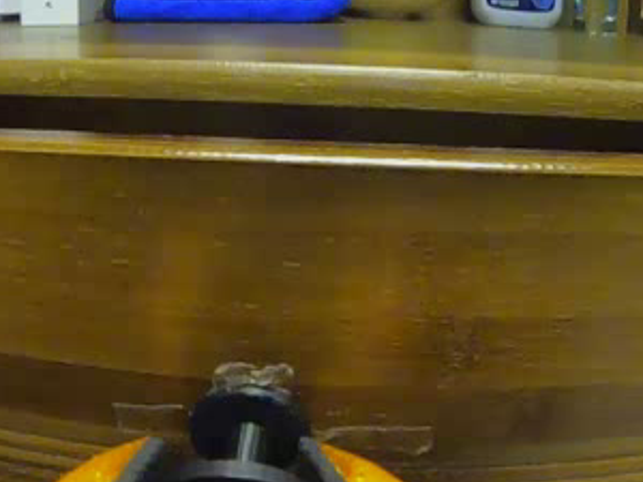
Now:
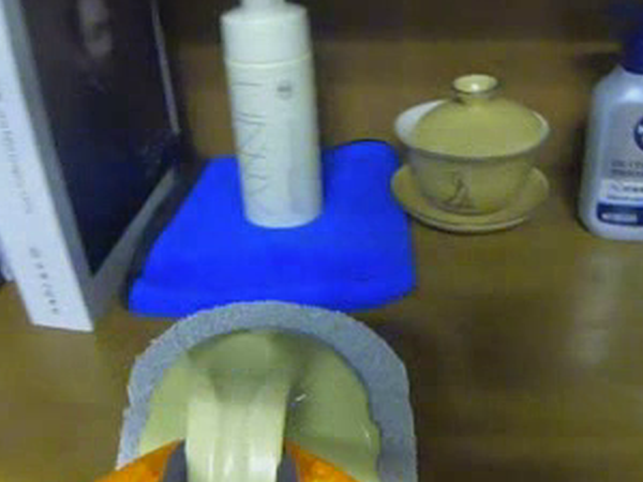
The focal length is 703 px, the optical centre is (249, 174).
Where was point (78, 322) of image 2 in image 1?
[66, 16]
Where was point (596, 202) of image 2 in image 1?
out of view
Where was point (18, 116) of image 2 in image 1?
out of view
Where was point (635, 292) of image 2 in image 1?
[526, 31]
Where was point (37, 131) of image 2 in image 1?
out of view
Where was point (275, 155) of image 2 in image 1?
out of view
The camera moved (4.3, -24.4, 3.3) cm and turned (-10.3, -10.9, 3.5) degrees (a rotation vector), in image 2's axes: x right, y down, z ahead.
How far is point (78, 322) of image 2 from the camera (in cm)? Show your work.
In image 1: (66, 16)
Lens distortion: too large to triangulate
Estimated depth ≈ 32.5 cm
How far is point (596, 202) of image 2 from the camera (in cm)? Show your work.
In image 1: out of view, so can't triangulate
Estimated depth ≈ 33.7 cm
